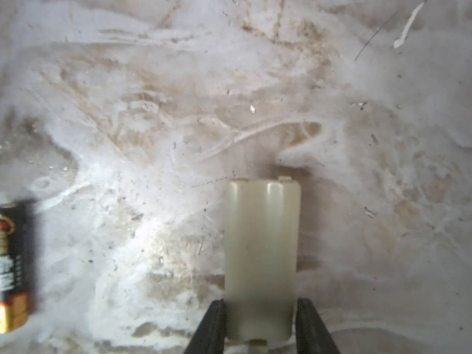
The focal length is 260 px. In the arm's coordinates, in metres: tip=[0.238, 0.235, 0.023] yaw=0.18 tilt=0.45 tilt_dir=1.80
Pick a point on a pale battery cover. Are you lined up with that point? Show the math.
Pale battery cover: at (261, 240)
Spot straight below the gripper: (257, 313)
Offset right in the picture: about 0.001 m
Offset up in the picture: about 0.027 m
Picture right, in the arm's axes = (cos(yaw), sin(yaw)) = (cos(0.18), sin(0.18)) = (0.984, 0.179)
Picture up, in the arm's axes = (-sin(yaw), cos(yaw)) = (-0.179, 0.984)
Move = offset right * picture right + offset up * picture up = 0.001 * (0.984, 0.179) + 0.027 * (-0.179, 0.984) = (-0.004, 0.027) m
Goal = tip + move = (0.238, 0.235) + (-0.004, 0.027) = (0.234, 0.262) m
Distance to move = sqrt((-0.004)^2 + 0.027^2) = 0.027 m
Lined up (within 0.02 m)? 0.027 >= 0.02, so no
